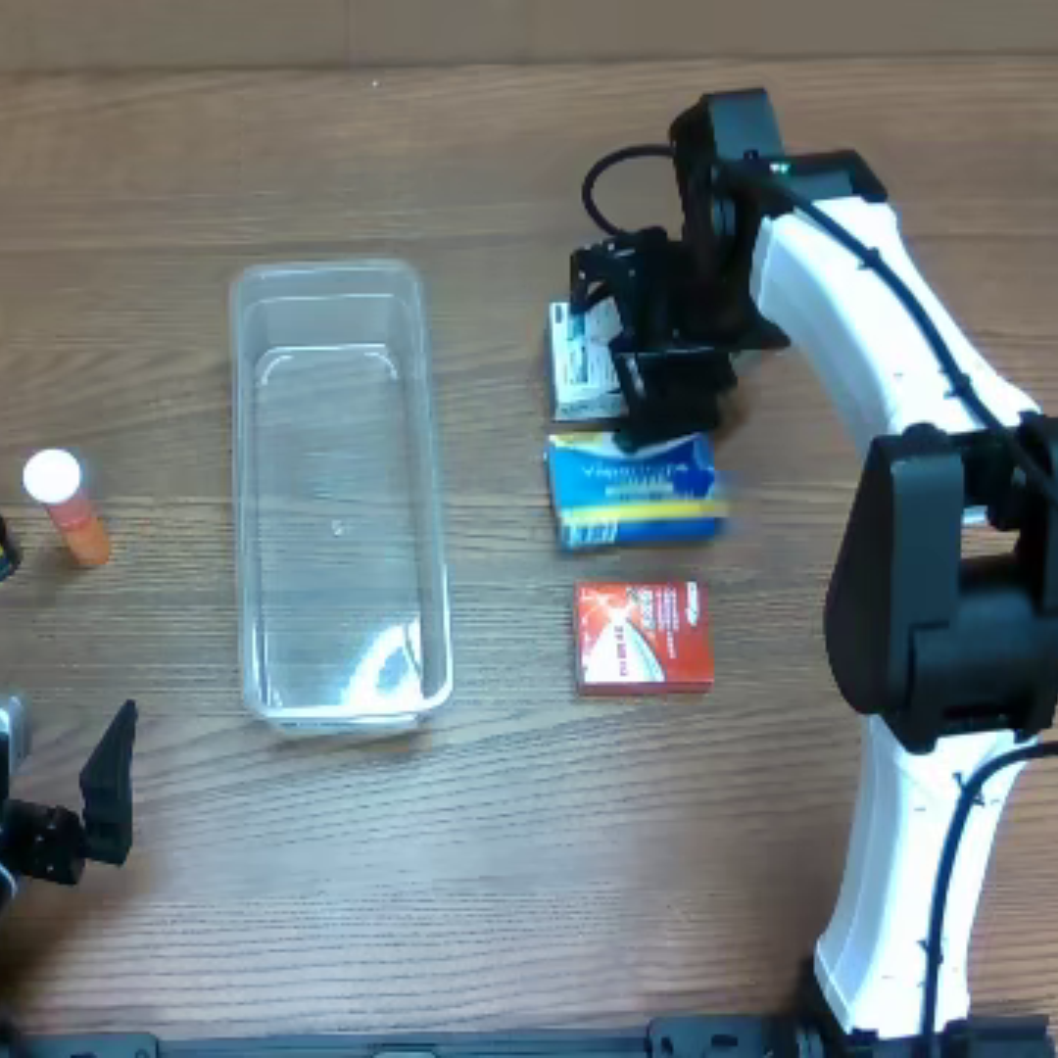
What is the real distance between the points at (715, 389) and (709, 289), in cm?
10.2
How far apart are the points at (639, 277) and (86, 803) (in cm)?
47.4
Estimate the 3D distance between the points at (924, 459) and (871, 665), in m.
0.091
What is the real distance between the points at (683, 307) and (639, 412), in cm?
7.9
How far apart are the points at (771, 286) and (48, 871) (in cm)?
48.6
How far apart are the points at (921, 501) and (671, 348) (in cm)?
32.7
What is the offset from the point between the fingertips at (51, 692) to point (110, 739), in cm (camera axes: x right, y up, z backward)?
4.2, -2.0, 4.8
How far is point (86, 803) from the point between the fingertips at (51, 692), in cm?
9.0
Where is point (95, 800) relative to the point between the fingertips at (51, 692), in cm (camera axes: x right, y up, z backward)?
3.8, -4.9, 7.1
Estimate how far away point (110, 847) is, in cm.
73.0
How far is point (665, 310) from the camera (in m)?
0.819
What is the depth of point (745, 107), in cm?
76.3
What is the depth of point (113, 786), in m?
0.699
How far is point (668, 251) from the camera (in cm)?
87.5
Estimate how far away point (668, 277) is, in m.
0.818
